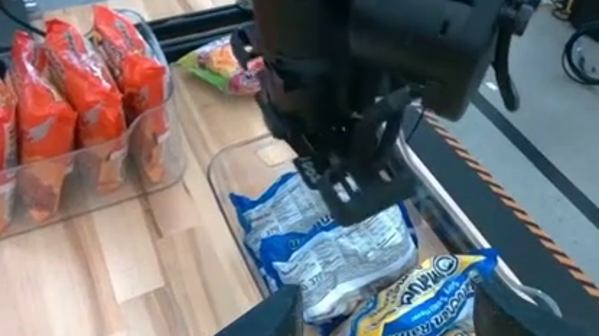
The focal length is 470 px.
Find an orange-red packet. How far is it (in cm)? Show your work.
Pixel: (137, 68)
Endpoints: (122, 95), (166, 79)
Size in the image = sqrt((166 - 122)^2 + (95 - 79)^2) = 47 px
True size ≈ 4.3 cm
Distance = focal length * true size / size in the image = 470 * 4.3 / 47 = 43.0 cm
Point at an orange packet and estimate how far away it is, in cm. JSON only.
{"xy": [82, 78], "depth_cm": 41.2}
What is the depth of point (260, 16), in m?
0.24
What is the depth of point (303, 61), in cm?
25.1
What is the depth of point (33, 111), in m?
0.39
